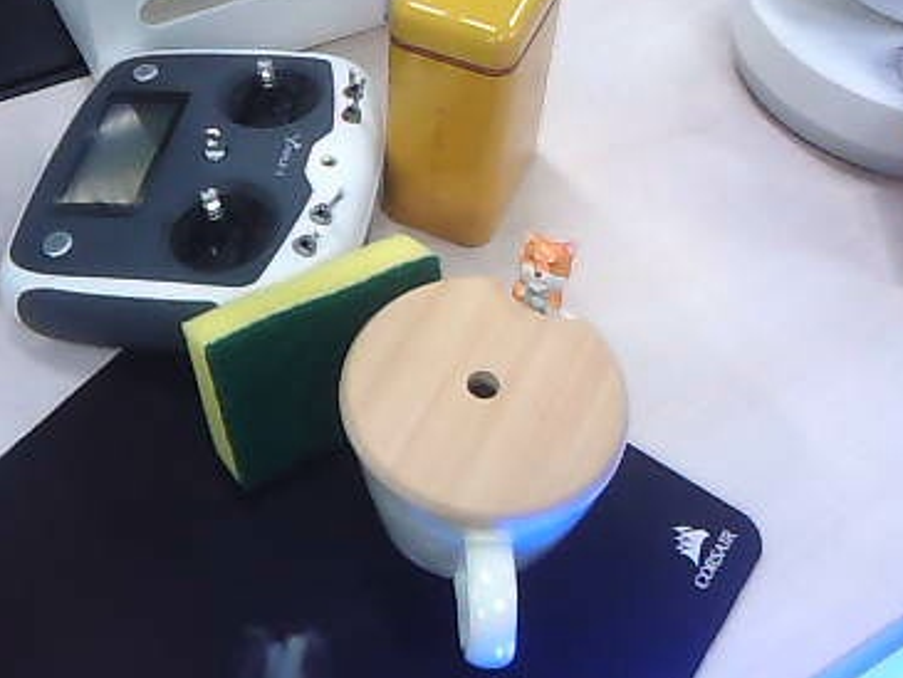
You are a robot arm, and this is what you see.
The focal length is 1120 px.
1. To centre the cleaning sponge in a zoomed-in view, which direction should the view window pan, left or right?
left
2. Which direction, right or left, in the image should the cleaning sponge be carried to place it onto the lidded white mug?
right
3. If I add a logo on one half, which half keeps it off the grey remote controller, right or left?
right
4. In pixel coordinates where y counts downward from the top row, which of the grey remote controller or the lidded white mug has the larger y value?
the lidded white mug
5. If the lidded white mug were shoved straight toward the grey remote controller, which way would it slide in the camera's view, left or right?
left
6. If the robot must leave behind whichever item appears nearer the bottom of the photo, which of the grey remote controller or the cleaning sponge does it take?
the grey remote controller
